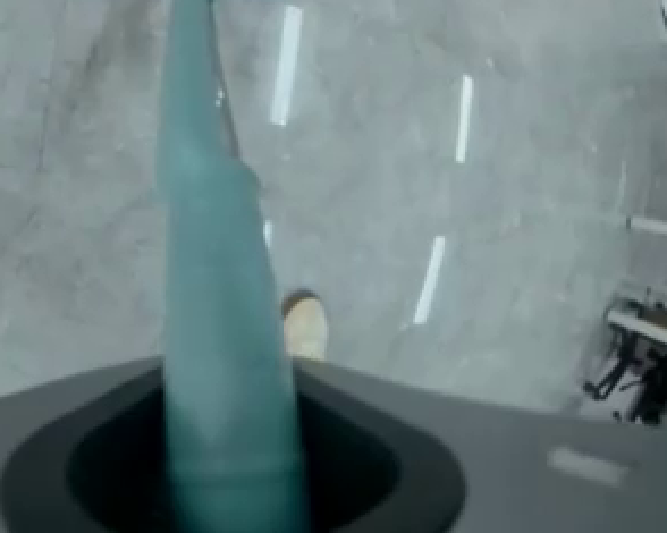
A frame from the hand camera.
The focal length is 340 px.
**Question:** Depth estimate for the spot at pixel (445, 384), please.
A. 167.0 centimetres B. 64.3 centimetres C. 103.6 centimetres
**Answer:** C

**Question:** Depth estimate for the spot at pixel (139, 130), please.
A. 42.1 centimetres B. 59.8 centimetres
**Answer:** A

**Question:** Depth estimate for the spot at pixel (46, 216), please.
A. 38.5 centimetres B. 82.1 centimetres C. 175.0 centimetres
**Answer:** A

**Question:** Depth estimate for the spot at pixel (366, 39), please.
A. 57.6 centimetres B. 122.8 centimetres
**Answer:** A

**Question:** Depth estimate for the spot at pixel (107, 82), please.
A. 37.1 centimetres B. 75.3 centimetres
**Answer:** A

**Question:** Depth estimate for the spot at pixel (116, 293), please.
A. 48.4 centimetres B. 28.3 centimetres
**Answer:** A

